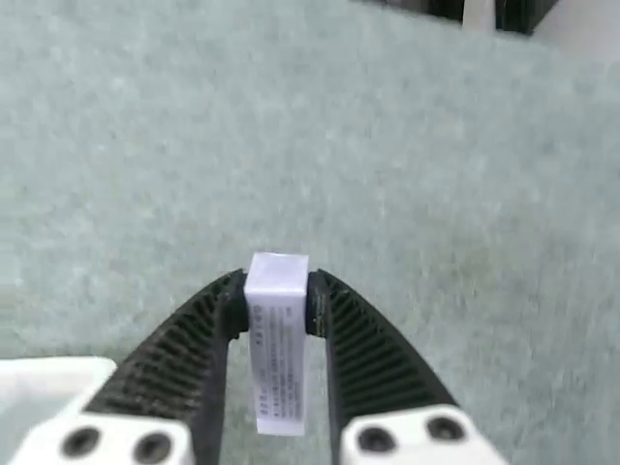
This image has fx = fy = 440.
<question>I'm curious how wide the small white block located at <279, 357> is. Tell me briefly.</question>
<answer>My estimate is 17 mm.</answer>
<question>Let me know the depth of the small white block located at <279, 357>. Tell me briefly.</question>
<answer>137 mm or so.</answer>
